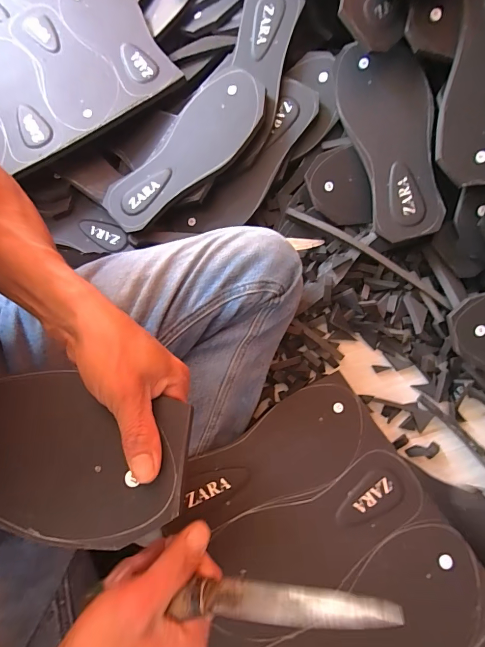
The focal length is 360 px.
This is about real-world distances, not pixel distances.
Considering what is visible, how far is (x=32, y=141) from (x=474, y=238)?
0.579 meters

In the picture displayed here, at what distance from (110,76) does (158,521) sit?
54.8 cm

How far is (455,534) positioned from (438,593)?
5.5 centimetres

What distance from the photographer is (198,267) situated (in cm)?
36.8

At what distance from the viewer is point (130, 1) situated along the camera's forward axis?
20.35 inches

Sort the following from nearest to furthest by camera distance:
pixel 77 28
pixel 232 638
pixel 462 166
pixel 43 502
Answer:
pixel 43 502 → pixel 232 638 → pixel 462 166 → pixel 77 28

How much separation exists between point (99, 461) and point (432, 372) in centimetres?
41.0

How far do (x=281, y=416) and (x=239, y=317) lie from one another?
5.04 inches

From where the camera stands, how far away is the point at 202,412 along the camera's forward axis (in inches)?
15.20

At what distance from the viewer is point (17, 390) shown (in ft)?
0.832

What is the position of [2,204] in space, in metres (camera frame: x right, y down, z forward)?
(-0.185, -0.091, 0.278)

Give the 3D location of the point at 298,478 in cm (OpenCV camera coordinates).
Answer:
(5.9, 16.5, 38.5)

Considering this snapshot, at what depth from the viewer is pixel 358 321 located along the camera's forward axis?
472mm

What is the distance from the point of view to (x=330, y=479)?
384 mm

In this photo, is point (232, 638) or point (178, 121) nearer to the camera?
point (232, 638)

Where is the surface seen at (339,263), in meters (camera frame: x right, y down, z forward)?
(0.125, -0.077, 0.465)

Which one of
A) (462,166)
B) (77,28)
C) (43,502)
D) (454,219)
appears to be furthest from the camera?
(77,28)

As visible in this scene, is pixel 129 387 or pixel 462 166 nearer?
pixel 129 387

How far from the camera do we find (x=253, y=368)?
400mm

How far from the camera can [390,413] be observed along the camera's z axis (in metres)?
0.464

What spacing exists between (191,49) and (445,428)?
619mm

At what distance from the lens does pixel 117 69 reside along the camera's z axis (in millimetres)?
502
